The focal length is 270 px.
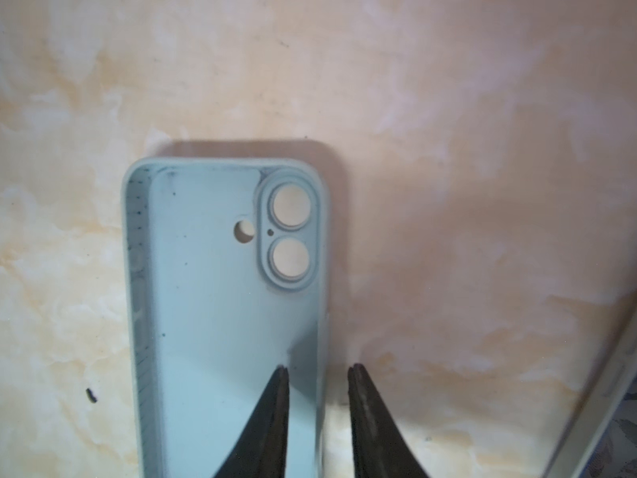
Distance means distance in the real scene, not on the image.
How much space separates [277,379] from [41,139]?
0.423ft

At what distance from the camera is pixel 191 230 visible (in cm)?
10.0

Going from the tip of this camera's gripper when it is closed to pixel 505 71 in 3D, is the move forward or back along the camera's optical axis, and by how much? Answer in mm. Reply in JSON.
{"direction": "back", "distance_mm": 17}

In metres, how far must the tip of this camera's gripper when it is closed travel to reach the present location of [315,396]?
0.012

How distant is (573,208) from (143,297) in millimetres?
152

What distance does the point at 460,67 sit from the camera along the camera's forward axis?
8.1 cm

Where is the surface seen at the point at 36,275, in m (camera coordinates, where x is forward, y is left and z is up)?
(0.118, 0.123, -0.015)

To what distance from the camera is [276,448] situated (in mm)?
76

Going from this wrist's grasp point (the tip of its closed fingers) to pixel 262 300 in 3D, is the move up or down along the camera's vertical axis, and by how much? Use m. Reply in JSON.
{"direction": "up", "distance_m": 0.026}

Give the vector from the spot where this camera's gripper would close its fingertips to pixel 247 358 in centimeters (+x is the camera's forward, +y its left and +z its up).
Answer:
(0.9, 2.8, 0.4)

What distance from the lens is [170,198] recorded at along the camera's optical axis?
0.099 m

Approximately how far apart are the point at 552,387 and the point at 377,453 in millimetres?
71

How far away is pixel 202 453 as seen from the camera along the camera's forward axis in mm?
116

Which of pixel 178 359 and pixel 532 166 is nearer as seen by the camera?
pixel 532 166

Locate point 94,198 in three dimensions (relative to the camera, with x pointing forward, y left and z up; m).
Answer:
(0.108, 0.090, 0.015)

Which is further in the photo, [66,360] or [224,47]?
[66,360]

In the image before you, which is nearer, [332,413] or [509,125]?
[509,125]

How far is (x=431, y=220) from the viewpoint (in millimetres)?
89

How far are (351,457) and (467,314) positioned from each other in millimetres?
69

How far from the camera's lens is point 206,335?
0.106 m

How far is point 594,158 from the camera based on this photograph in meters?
0.079

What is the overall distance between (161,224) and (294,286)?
55 millimetres

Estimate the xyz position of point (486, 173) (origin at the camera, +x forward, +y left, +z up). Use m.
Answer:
(0.084, -0.054, 0.020)

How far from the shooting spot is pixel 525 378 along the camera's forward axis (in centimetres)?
9.2

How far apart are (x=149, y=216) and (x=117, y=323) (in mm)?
48
